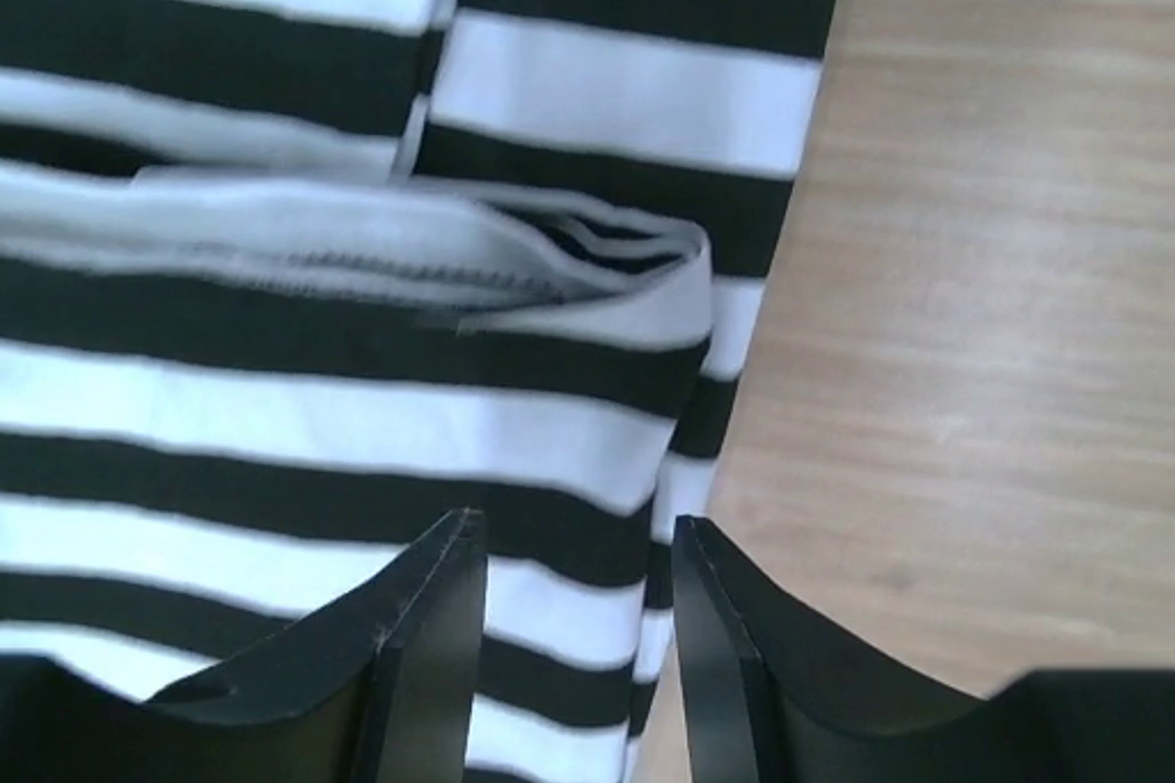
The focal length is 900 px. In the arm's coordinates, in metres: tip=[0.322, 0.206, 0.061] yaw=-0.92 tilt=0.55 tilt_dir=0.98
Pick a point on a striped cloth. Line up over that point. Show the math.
Striped cloth: at (543, 40)
Spot straight below the gripper: (606, 463)
Gap right in the image ≈ -0.014 m
Gap up in the image ≈ 0.077 m
Image right, in the arm's axes = (cos(yaw), sin(yaw)) = (cos(-0.92), sin(-0.92)) = (0.606, -0.796)
Image up, in the arm's axes = (-sin(yaw), cos(yaw)) = (0.796, 0.606)
Move = gap right · image right + gap up · image up = -0.014 · (0.606, -0.796) + 0.077 · (0.796, 0.606) = (0.053, 0.058) m
New position = tip + move = (0.322, 0.206) + (0.053, 0.058) = (0.375, 0.264) m
Distance to move = √(0.053² + 0.058²) = 0.079 m
Lined up already (within 0.02 m)? 0.079 ≥ 0.02, so no
